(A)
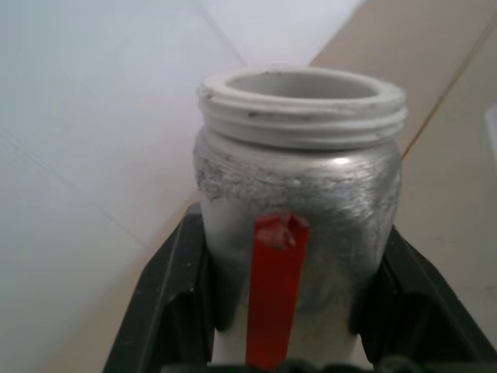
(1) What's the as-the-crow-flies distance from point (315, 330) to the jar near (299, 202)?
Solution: About 1.2 inches
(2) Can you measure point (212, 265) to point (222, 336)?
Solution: About 0.8 inches
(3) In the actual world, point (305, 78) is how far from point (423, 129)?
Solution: About 9.4 inches
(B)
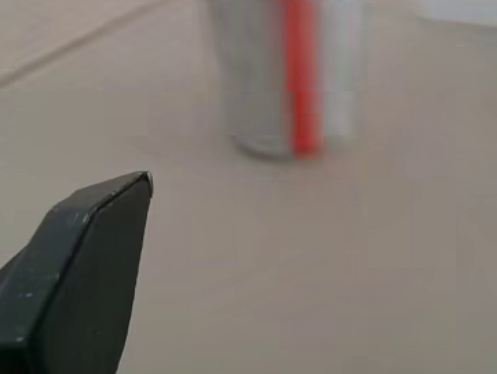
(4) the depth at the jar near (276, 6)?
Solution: About 6.3 inches
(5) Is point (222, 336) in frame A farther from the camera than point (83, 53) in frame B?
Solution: No
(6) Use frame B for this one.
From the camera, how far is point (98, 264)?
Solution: About 3.0 inches
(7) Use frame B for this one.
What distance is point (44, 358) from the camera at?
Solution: About 2.5 inches
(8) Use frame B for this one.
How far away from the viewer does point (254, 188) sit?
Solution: About 7.3 inches
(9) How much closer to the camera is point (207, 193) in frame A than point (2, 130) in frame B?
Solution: 6.9 inches
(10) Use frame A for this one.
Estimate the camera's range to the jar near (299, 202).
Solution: About 2.1 inches
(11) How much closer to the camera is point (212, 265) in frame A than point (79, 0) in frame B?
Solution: 9.4 inches
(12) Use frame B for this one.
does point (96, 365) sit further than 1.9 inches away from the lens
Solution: Yes
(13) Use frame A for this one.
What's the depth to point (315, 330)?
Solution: About 2.6 inches
